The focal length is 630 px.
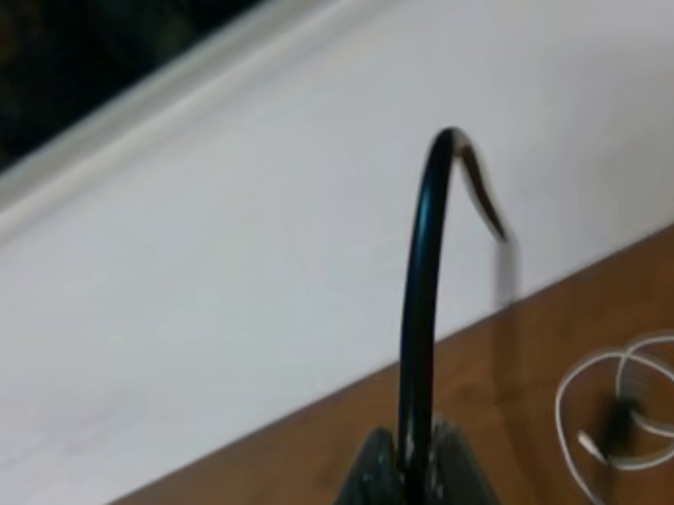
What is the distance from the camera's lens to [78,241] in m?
0.509

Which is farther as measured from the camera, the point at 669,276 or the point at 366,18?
the point at 669,276

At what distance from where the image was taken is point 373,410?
0.672 metres

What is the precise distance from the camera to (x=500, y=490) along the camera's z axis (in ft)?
1.804

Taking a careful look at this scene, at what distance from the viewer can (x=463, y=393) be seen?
2.051 feet

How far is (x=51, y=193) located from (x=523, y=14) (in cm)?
36.5

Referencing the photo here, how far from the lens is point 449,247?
58.0 centimetres

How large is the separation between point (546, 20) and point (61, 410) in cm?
56.9

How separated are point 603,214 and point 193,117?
38.1 centimetres

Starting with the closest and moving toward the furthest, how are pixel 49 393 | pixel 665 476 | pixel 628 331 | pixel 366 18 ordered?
pixel 366 18 < pixel 665 476 < pixel 628 331 < pixel 49 393

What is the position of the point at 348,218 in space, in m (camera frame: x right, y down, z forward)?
(0.012, -0.029, 0.537)

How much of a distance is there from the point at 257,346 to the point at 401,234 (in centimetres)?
18.8

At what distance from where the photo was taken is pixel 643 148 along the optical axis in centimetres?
53.4

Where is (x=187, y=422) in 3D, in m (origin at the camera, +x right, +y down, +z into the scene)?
(-0.159, 0.184, 0.698)

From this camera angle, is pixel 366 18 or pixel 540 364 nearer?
pixel 366 18

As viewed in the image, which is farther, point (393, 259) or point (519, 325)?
point (519, 325)

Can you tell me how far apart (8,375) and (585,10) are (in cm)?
57.7

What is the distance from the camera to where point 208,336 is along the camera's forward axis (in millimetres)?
610

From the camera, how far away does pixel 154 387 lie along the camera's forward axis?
64.6 cm

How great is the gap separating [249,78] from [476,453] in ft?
1.278

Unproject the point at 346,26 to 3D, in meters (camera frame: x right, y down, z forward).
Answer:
(0.008, -0.152, 0.425)

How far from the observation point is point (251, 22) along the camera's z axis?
17.70 inches

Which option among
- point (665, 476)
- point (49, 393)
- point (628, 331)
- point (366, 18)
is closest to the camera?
point (366, 18)
